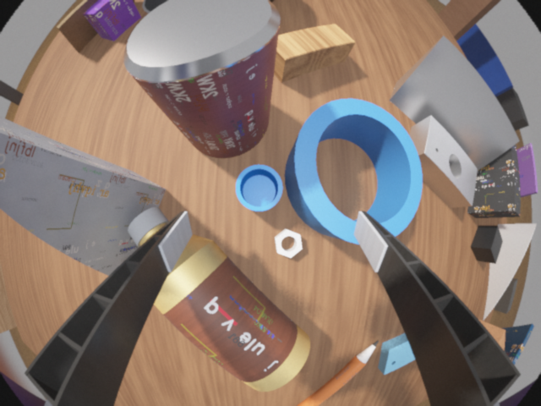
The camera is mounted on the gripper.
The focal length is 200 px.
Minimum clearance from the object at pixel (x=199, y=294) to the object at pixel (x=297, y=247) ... 3.0 centimetres
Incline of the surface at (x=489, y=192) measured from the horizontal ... 90°
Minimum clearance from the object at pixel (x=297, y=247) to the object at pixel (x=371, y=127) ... 1.0 centimetres
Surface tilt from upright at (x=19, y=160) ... 0°
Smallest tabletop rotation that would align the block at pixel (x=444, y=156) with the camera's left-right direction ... 30°
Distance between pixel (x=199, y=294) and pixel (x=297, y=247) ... 8.2 centimetres
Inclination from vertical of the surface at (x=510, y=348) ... 43°
